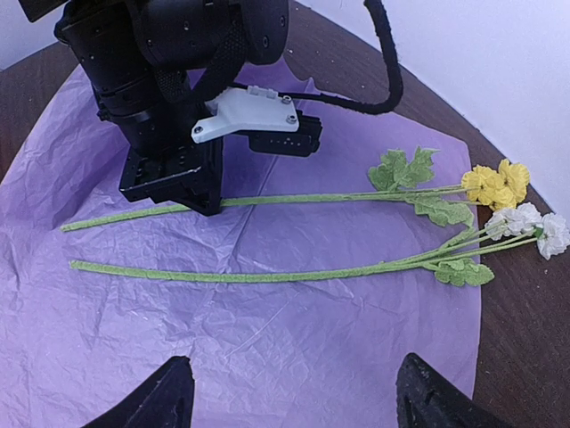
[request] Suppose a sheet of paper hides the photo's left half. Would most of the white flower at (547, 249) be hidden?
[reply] no
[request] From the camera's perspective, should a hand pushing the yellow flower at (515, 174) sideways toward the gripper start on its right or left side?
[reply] right
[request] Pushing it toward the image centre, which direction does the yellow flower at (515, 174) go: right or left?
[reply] left
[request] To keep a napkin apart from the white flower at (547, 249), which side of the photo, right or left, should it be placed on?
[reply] left
